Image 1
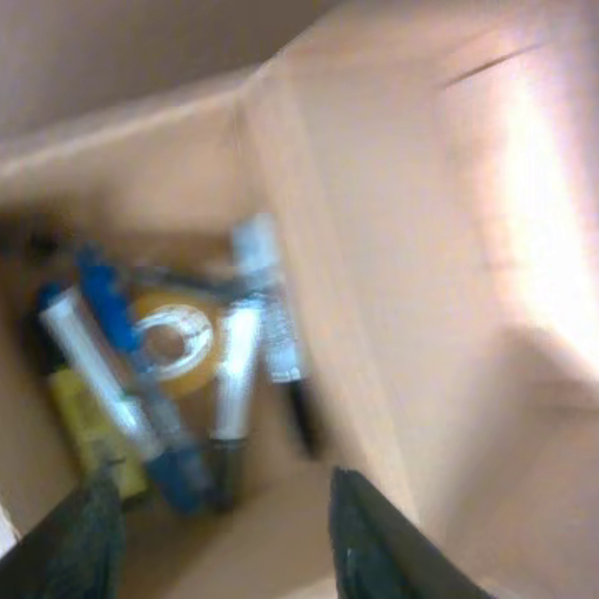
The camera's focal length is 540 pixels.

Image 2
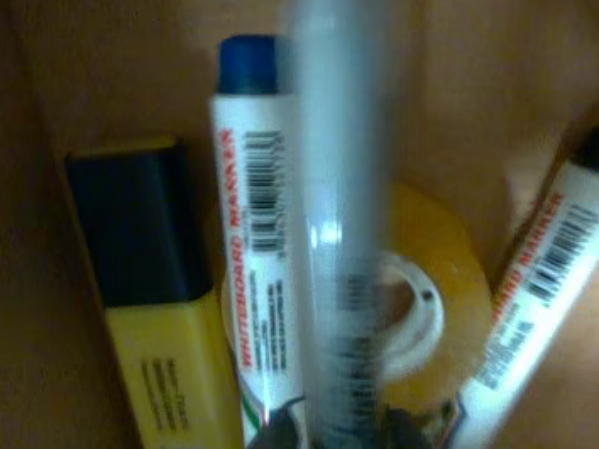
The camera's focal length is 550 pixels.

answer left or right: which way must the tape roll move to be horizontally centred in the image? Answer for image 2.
Left
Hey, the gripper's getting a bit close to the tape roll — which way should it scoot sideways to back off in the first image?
Right
